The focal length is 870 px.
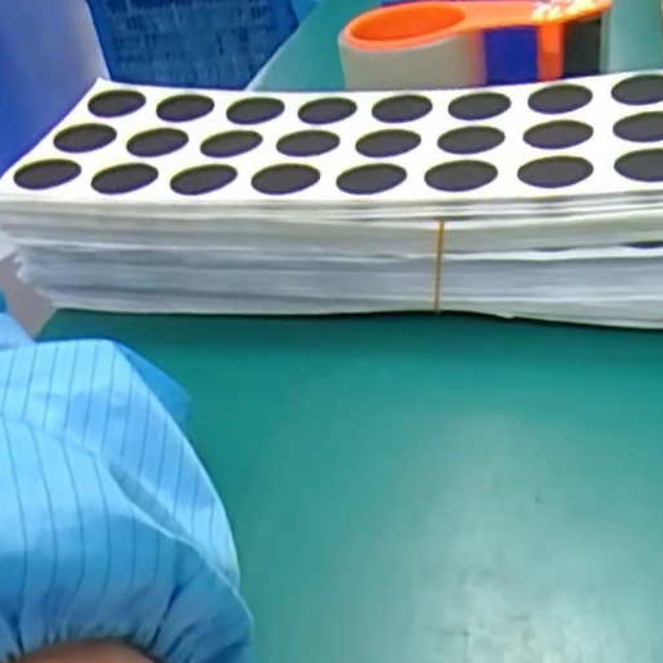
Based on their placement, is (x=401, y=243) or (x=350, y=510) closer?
(x=350, y=510)

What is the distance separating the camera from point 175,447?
0.794ft

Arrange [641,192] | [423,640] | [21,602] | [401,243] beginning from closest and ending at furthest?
[21,602] < [423,640] < [641,192] < [401,243]

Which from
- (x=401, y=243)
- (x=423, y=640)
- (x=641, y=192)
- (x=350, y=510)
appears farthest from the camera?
(x=401, y=243)

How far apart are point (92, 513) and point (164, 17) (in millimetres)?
2808

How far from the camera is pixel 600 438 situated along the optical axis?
29.5cm

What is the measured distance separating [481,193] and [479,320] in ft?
0.177

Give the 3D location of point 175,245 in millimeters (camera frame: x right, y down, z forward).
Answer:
(-67, -37, 377)

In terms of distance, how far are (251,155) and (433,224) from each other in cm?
10.2

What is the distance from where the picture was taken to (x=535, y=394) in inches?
12.61

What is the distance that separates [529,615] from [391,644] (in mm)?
40

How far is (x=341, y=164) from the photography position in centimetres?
37.9

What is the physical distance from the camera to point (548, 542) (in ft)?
0.864

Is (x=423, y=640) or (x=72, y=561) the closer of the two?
(x=72, y=561)

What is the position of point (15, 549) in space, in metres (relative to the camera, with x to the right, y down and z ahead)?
(-0.059, 0.041, 0.164)

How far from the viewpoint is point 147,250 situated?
380 millimetres

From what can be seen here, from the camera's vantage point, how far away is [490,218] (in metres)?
0.337

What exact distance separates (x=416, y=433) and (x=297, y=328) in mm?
89

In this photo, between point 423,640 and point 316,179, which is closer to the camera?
point 423,640

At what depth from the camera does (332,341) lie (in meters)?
0.370

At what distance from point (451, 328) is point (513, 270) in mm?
36

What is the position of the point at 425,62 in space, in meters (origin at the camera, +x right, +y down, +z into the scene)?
(0.055, -0.159, 0.511)

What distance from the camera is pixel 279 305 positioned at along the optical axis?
0.382 meters
